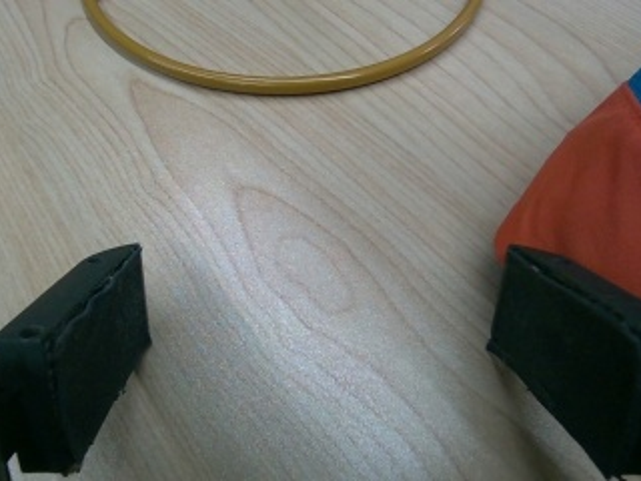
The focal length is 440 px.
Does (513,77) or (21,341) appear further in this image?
(513,77)

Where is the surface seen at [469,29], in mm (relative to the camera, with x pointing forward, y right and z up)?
(160, 53, 76)

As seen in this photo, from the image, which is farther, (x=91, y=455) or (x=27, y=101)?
(x=27, y=101)

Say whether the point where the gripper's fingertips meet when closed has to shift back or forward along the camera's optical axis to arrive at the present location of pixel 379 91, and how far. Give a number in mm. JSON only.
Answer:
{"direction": "forward", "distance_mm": 29}

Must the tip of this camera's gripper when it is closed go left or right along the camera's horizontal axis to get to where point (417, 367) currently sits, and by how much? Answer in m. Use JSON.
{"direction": "right", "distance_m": 0.022}

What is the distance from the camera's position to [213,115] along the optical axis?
0.434ft

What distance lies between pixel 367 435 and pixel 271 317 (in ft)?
0.108

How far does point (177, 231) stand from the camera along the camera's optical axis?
0.112 metres

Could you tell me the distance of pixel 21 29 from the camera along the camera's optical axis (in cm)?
14.7

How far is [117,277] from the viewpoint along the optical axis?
0.241ft

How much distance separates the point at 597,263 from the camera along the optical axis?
0.086 meters

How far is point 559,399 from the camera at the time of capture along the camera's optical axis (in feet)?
0.246

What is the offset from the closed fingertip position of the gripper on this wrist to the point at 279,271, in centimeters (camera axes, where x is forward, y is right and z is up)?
(-0.4, -1.0, -0.1)

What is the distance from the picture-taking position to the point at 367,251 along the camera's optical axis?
0.113 meters

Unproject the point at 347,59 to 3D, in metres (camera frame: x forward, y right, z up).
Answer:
(0.148, 0.009, 0.061)

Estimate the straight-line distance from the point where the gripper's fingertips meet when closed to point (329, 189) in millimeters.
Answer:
23

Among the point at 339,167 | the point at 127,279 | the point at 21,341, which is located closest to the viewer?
the point at 21,341

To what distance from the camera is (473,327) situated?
105 millimetres

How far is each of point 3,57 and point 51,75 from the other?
0.021m

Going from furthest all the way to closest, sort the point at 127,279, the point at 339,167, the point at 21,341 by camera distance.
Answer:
the point at 339,167 > the point at 127,279 > the point at 21,341

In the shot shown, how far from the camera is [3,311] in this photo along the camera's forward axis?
98 millimetres

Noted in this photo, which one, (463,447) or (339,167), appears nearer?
(463,447)

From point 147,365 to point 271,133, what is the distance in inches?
2.91

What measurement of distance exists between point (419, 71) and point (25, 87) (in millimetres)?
130

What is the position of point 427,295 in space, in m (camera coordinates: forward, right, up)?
(0.108, 0.026, -0.013)

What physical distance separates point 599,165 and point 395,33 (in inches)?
3.66

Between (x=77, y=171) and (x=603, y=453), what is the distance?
133mm
